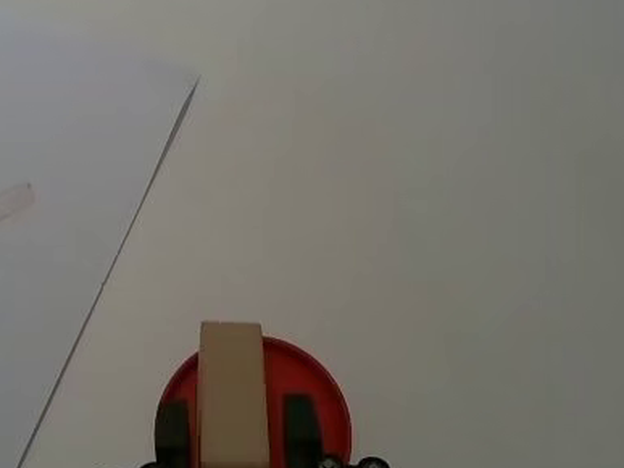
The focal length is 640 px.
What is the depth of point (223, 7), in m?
0.284
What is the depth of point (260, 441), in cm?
15.9
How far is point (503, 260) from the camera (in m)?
0.239
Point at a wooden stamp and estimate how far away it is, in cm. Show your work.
Pixel: (231, 417)
Opposite edges: (197, 417), (266, 418)
Apparent span = √((266 - 197)² + (418 - 417)²) = 69 px
True span ≈ 1.8 cm
Distance from the camera = focal length × true span / apparent span = 640 × 1.8 / 69 = 16.7 cm
